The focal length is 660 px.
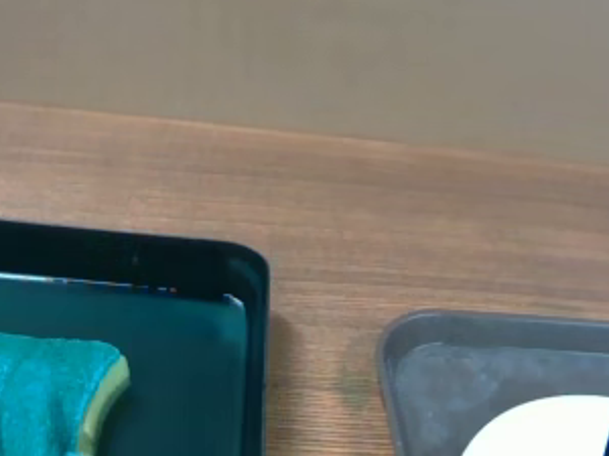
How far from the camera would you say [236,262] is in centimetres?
37.0

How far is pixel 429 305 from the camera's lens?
419 mm

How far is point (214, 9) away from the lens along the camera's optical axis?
551mm

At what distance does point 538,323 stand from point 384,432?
4.98 inches

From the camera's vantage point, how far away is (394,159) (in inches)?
23.78

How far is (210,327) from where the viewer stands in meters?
0.365

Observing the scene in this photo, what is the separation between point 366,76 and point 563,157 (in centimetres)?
21.2

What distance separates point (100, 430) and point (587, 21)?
51.7 centimetres

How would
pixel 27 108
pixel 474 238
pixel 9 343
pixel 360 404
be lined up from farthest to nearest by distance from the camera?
1. pixel 27 108
2. pixel 474 238
3. pixel 360 404
4. pixel 9 343

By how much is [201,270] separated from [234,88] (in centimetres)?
26.1

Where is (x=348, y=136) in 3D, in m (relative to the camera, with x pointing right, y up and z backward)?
(0.040, 0.086, -0.620)

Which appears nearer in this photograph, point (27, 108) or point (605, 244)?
point (605, 244)

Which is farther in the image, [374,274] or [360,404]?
[374,274]

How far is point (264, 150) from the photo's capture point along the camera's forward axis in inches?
22.87

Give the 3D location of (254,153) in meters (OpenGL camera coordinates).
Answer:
(-0.044, 0.066, -0.574)

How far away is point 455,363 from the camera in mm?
371

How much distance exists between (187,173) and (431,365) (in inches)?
10.18

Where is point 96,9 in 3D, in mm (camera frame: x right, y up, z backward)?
(-177, 186, -545)

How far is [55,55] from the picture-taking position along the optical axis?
0.565m

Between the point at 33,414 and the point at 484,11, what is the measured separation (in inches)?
18.80

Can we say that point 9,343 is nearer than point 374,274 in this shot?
Yes

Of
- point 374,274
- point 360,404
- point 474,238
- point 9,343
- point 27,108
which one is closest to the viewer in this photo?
point 9,343

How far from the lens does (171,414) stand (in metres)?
0.311
